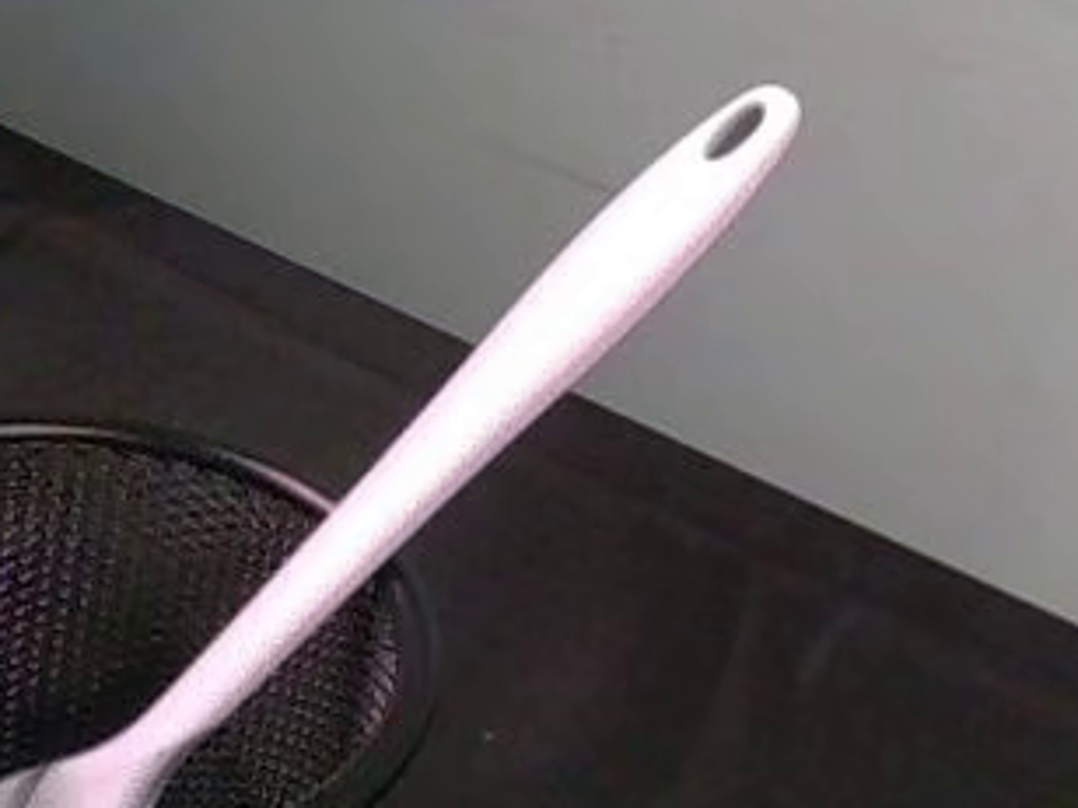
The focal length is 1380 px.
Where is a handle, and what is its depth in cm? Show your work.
Pixel: (656, 229)
Endpoints: (124, 760), (789, 95)
Size in pixels = √((789 − 124)² + (760 − 95)²) = 940 px
Physical size ≈ 13.4 cm
Distance = focal length × physical size / size in pixels = 1380 × 13.4 / 940 = 19.7 cm
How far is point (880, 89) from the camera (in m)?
0.707
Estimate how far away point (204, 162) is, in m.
0.849
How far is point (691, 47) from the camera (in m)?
0.730
